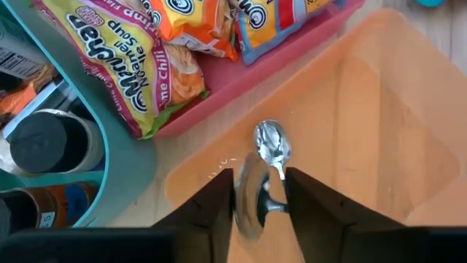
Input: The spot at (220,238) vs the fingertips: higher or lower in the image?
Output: lower
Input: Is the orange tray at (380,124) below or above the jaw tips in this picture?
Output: above
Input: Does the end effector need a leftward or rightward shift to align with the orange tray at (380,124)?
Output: right
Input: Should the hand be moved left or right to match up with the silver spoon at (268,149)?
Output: right
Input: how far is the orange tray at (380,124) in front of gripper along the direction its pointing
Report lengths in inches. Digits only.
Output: 5.4
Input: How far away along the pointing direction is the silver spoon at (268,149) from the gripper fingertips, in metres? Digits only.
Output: 0.124
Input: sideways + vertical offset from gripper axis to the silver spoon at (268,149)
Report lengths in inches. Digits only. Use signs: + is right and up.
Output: (0.9, -1.6)
